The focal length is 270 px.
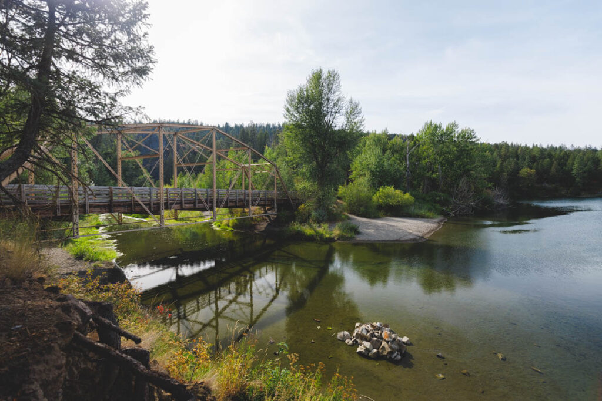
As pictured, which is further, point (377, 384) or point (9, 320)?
point (377, 384)

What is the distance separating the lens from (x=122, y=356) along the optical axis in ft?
11.3

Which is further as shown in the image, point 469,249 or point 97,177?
point 97,177

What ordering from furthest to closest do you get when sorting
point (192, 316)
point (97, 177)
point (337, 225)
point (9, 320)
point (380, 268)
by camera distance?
point (97, 177), point (337, 225), point (380, 268), point (192, 316), point (9, 320)

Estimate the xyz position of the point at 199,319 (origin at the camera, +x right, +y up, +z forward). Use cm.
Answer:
(-362, -426, 955)

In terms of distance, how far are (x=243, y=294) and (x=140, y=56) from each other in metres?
9.52

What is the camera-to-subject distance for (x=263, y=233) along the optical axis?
27.1 metres

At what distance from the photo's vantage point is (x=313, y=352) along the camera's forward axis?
7.47 meters

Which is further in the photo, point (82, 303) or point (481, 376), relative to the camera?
point (481, 376)

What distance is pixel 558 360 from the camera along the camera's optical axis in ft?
23.6

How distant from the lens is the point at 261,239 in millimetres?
24688

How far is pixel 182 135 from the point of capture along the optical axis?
18.6 m

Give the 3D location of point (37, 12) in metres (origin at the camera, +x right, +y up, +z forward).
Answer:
(-5.08, 3.63, 5.15)

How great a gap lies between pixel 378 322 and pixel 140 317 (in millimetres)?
7170

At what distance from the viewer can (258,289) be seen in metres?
12.5

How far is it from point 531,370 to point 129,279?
15458mm

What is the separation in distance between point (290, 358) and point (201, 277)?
28.2 feet

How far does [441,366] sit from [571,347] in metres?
4.33

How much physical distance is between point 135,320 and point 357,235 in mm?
19574

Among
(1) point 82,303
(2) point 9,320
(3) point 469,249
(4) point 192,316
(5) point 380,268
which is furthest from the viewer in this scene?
(3) point 469,249

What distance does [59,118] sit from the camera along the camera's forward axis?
5.43 m

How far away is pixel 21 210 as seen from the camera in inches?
212

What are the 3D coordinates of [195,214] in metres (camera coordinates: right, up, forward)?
(-14.49, -1.94, 36.72)
